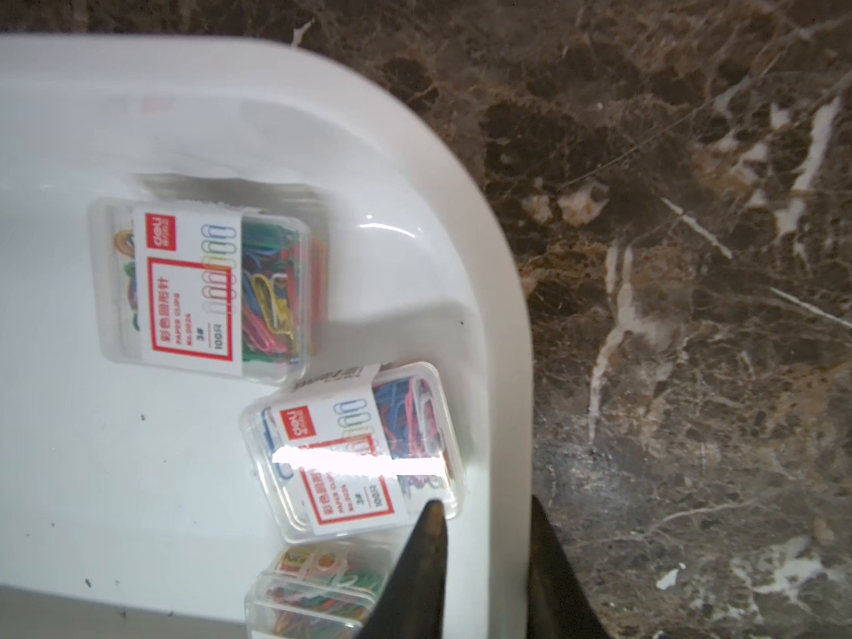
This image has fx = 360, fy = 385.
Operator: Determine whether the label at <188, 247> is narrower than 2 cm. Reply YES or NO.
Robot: NO.
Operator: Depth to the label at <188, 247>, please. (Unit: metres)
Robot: Roughly 0.110 m.
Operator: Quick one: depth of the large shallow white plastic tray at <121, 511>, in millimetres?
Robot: Roughly 163 mm.
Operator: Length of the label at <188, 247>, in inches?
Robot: Roughly 2.0 in.
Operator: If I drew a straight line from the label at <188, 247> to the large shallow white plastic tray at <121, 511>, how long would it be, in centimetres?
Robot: Roughly 13.8 cm.
